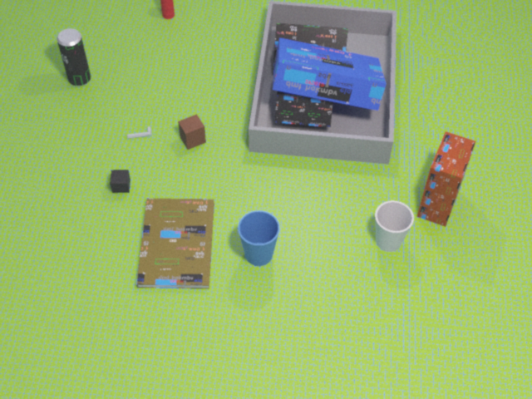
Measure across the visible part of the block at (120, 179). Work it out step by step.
Physical span ~ 4.6 cm
Endpoints: (120, 169), (120, 192)
Span in the image = 192 - 169 = 23 px
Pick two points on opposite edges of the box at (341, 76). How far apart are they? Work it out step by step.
Physical span ~ 23.1 cm
Endpoints: (274, 63), (384, 85)
Span in the image = sqrt((384 - 274)**2 + (85 - 63)**2) = 112 px
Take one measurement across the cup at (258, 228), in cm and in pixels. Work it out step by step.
Physical span ~ 10.4 cm
Endpoints: (250, 262), (263, 211)
Span in the image = sqrt((263 - 250)**2 + (262 - 211)**2) = 53 px
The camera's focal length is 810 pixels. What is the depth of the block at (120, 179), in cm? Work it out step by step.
Depth = focal length * physical span / span in the image = 810 * 4.6 / 23 = 162.0 cm
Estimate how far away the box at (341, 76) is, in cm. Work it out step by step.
Depth = focal length * physical span / span in the image = 810 * 23.1 / 112 = 167.1 cm
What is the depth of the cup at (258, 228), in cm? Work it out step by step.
Depth = focal length * physical span / span in the image = 810 * 10.4 / 53 = 158.9 cm
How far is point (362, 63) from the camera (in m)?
1.737
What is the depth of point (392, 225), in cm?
160.3
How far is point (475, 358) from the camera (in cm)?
146.1
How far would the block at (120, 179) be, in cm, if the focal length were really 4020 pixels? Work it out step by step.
Depth = focal length * physical span / span in the image = 4020 * 4.6 / 23 = 804.0 cm
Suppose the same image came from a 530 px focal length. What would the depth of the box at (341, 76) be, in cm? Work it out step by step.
Depth = focal length * physical span / span in the image = 530 * 23.1 / 112 = 109.3 cm
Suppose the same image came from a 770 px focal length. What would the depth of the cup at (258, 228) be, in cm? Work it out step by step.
Depth = focal length * physical span / span in the image = 770 * 10.4 / 53 = 151.1 cm
